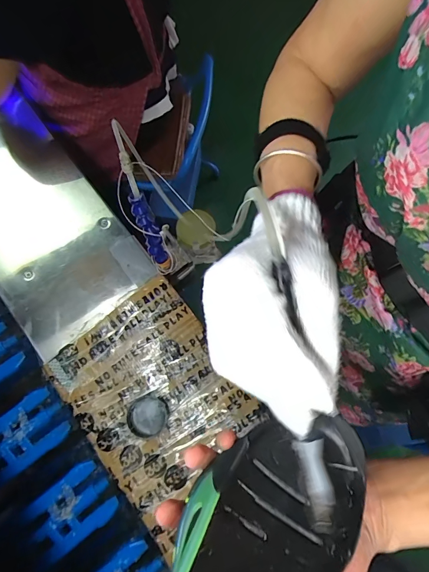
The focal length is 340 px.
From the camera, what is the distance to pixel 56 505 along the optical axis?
529 millimetres

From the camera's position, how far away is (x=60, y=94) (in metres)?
0.728

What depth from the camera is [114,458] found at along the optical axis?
1.689ft

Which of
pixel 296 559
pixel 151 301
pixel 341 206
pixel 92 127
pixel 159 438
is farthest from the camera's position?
pixel 92 127

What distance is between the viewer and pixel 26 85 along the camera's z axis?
0.749 metres

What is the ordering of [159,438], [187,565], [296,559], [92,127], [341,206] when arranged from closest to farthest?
[187,565], [296,559], [341,206], [159,438], [92,127]

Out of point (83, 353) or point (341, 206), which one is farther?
point (83, 353)

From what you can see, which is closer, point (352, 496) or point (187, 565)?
point (187, 565)

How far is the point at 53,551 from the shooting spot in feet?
1.691

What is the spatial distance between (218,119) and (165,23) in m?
0.457

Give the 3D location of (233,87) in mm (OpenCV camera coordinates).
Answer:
(65, -670, 1156)

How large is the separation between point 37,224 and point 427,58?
1339 mm

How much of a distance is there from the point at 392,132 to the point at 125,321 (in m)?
0.471

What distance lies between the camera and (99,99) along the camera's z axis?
28.71 inches

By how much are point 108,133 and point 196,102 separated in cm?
37.8

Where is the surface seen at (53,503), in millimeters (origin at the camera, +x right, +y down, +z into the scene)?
(-249, 337, 531)

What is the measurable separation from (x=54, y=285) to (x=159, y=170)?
521 millimetres

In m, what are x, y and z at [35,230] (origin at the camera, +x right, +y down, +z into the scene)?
(-0.666, -0.205, 1.275)

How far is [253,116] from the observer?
136.9cm

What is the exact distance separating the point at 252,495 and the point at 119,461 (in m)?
0.357

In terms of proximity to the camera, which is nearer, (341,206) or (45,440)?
(341,206)

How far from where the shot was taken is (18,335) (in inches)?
23.46

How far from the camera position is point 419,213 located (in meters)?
0.196
